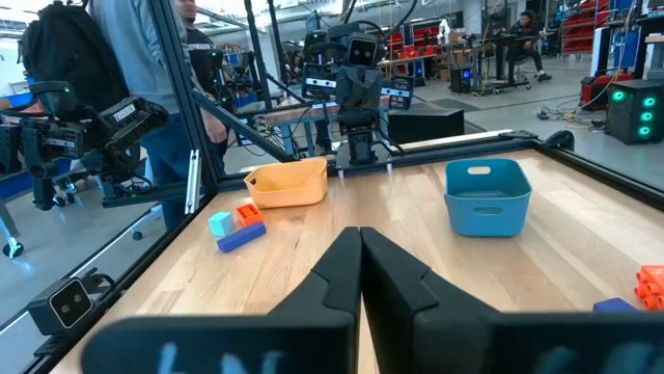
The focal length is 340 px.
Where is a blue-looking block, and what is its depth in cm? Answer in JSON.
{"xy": [254, 230], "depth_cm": 53.5}
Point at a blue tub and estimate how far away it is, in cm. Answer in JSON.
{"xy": [490, 188], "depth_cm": 53.5}
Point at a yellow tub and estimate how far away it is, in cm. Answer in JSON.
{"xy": [288, 177], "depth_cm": 69.5}
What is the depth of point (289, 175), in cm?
69.4
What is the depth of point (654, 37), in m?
3.13
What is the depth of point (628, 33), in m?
3.51
